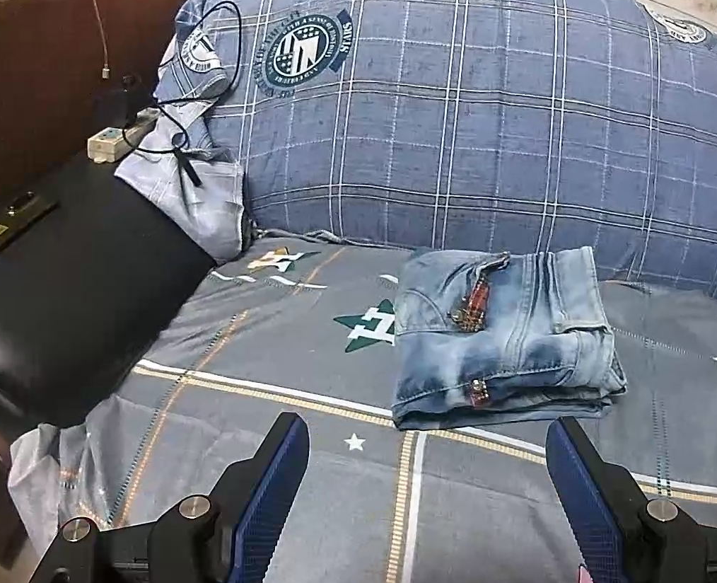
Say the depth of pixel (386, 478). Roughly is fine.
Seen from the camera, pixel (386, 478) lies at a depth of 32 cm.
What's the range from the camera to pixel (344, 94)? Roughly is fine.
The scene depth at pixel (344, 94) is 60 cm.
How far away from the viewer does pixel (232, 453) sit? Roughly is fine.
In this image, the depth of pixel (232, 453) is roughly 34 cm.
Depth reading at pixel (316, 310)? Roughly is fine.
Pixel (316, 310) has a depth from the camera of 50 cm.
From the viewpoint of this shot, is pixel (447, 564) under 20 cm away?
No
